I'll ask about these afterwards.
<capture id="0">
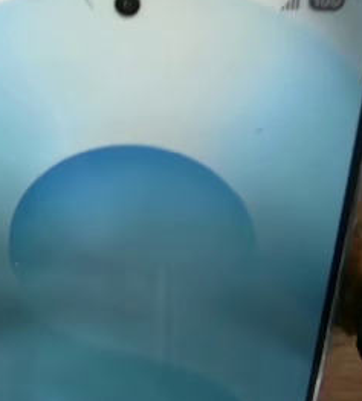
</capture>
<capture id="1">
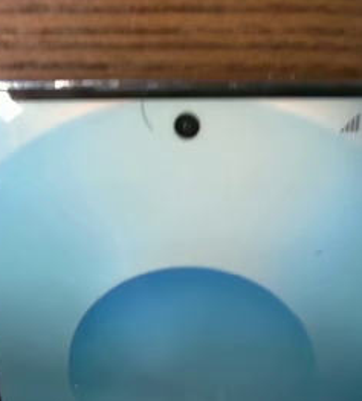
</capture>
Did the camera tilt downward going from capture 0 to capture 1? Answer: no
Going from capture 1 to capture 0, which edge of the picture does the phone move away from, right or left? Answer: right
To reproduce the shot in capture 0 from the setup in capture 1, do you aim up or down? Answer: down
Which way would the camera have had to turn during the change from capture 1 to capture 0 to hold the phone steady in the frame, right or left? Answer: left
